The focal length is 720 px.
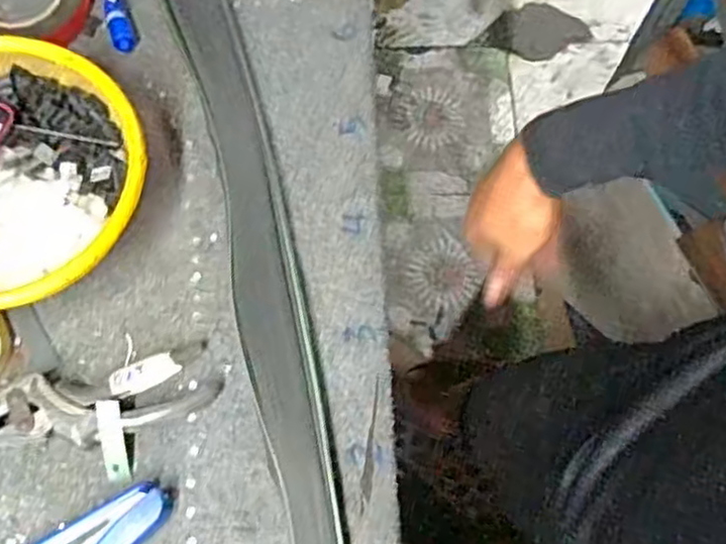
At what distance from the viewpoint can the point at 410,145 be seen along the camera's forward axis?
1.728 m

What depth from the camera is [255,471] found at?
0.553m

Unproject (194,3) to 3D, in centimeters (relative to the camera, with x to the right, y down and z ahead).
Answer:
(-16.0, -25.4, 68.5)

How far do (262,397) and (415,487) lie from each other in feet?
3.066

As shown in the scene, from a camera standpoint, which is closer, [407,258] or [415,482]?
[415,482]

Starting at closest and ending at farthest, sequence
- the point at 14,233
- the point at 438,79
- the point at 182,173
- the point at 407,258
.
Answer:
1. the point at 14,233
2. the point at 182,173
3. the point at 407,258
4. the point at 438,79

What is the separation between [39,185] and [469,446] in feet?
3.535

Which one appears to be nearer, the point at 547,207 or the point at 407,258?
the point at 547,207

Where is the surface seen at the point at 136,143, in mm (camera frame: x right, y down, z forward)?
(-183, -103, 578)

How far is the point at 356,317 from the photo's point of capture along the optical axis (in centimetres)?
60.1

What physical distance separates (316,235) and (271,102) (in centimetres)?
14.0

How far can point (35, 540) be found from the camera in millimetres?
519

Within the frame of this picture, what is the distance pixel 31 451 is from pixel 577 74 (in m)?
1.629

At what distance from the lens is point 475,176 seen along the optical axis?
68.26 inches

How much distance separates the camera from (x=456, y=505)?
1.406 m

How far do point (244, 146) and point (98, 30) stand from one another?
186 millimetres

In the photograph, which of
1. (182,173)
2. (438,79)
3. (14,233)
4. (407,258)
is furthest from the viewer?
(438,79)

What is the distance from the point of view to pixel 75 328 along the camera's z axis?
0.587 meters

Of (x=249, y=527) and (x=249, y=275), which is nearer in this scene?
(x=249, y=527)

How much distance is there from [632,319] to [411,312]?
0.566 meters

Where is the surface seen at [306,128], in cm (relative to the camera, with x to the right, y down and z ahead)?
(-5.2, -13.1, 66.0)

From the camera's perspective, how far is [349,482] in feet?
1.818

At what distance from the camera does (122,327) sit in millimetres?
590
